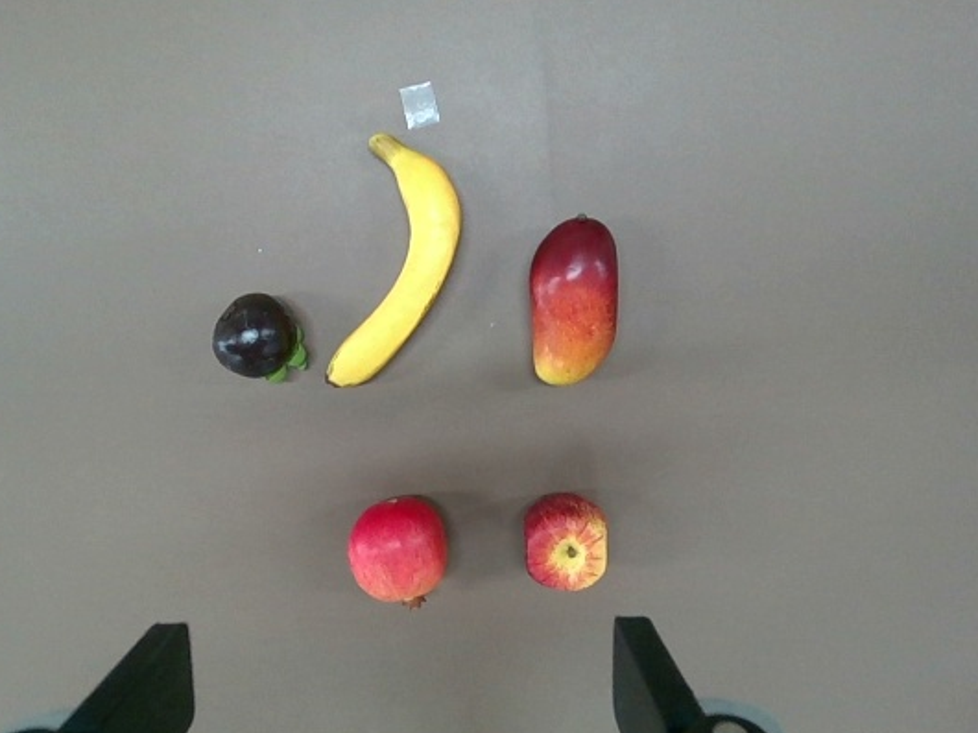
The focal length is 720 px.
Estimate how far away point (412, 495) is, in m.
0.589
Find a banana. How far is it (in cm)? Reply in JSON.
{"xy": [423, 183], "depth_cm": 51.2}
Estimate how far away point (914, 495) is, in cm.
56.9
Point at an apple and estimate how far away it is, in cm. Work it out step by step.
Position in the image: (563, 523)
Edges: (565, 493), (565, 589)
Size in pixels = 589 - 493 = 96 px
Actual size ≈ 7.1 cm
Distance from the camera = focal length * actual size / size in pixels = 720 * 7.1 / 96 = 53.2 cm
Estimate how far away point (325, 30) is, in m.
0.517
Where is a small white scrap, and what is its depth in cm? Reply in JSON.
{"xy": [419, 104], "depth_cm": 52.5}
